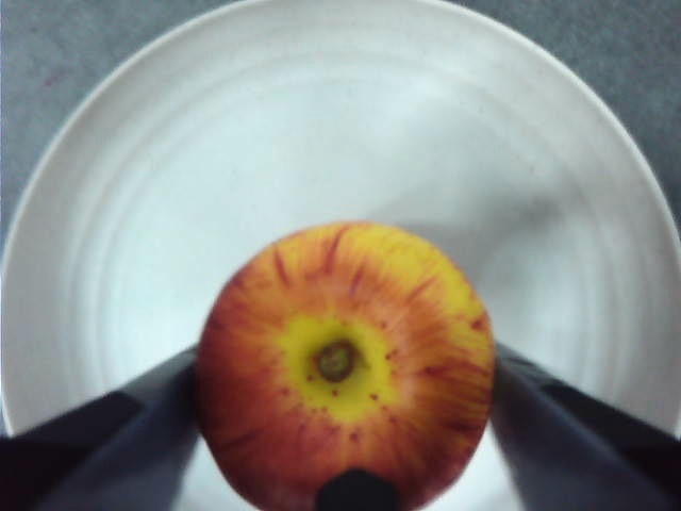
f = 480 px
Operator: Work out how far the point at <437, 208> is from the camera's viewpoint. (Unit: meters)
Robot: 0.163
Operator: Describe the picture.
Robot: A red and yellow apple sits between dark, blurry gripper fingers over a pale round plate on a grey surface.
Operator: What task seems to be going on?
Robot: Picking up or placing an apple
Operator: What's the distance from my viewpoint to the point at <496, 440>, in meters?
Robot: 0.119
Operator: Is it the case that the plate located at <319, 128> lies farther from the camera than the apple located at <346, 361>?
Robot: yes
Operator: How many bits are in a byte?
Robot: Eight
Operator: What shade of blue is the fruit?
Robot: It isn't blue; it's red and yellow
